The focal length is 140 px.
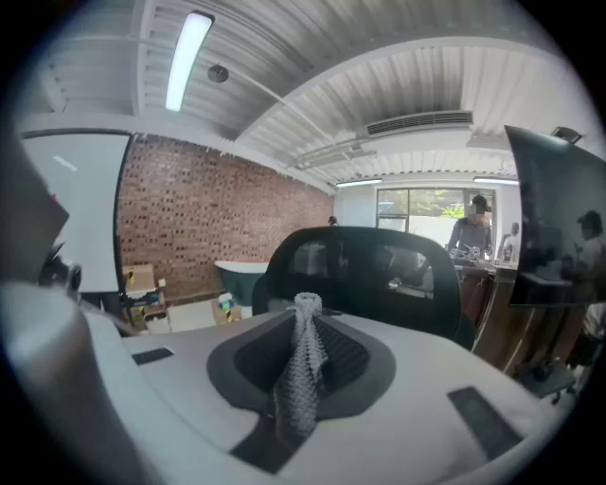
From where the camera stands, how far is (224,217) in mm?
2115

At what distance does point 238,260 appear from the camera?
2.35 meters

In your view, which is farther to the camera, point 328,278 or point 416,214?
point 416,214

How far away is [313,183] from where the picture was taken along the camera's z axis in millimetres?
3757

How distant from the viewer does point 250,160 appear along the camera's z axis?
2.33 m

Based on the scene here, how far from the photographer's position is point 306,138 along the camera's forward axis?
7.400 feet

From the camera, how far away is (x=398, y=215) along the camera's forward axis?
3.51m

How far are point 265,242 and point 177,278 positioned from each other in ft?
5.40

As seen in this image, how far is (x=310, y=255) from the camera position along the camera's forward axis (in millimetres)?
274

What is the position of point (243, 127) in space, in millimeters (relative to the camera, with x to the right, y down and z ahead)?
(-1002, -1865, 1893)

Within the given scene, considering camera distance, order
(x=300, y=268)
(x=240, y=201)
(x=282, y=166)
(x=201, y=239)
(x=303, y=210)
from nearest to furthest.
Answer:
1. (x=300, y=268)
2. (x=201, y=239)
3. (x=240, y=201)
4. (x=282, y=166)
5. (x=303, y=210)

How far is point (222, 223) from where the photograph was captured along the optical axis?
2098 millimetres

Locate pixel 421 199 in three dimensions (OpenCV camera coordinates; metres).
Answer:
(3.071, -1.072, 3.053)

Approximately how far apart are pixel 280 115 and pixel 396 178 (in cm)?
318.8

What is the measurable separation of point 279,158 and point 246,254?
2.11 m

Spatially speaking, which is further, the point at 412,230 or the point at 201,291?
the point at 412,230

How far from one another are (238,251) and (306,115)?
7.886ft
